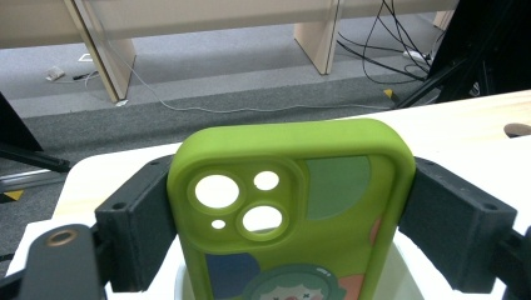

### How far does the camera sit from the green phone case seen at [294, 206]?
Around 3.3 in.

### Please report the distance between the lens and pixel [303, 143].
Around 3.0 in.

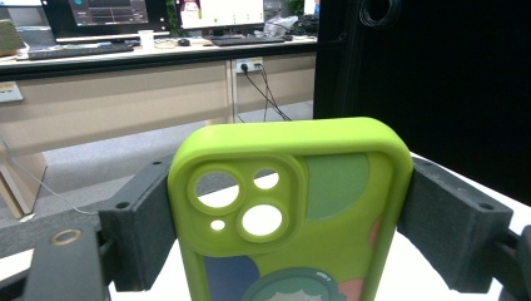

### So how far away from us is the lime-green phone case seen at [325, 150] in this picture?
Around 3.2 in.

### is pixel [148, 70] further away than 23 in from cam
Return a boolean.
True

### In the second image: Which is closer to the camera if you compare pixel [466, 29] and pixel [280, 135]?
Pixel [280, 135].

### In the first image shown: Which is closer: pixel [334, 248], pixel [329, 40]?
Pixel [334, 248].

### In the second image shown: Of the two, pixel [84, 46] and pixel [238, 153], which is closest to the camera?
Pixel [238, 153].

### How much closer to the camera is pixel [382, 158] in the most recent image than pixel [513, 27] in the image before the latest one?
37.8 in.

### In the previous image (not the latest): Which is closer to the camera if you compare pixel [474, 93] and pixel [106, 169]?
Pixel [106, 169].

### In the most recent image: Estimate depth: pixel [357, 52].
Around 51.7 in.

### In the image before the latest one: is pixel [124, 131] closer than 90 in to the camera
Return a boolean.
True

